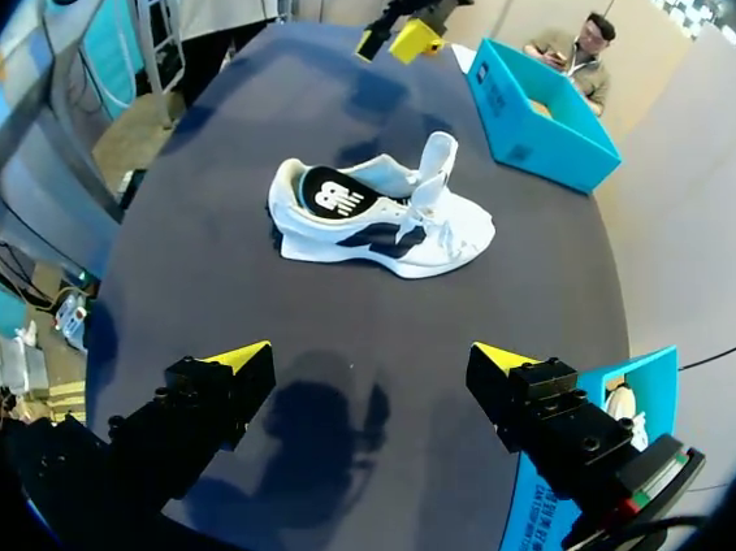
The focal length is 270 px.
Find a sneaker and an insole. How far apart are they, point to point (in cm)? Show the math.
Sneaker: pixel (380, 216), depth ~ 27.1 cm
Insole: pixel (329, 195), depth ~ 28.6 cm
Gap across the image ~ 5.9 cm
Depth gap = 28.6 - 27.1 = 1.5 cm
Straight-line distance = sqrt(gap across the image**2 + depth gap**2) = sqrt(5.9**2 + 1.5**2) = 6.1 cm
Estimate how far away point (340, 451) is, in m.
0.247
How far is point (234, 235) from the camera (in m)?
0.337
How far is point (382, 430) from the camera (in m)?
0.265
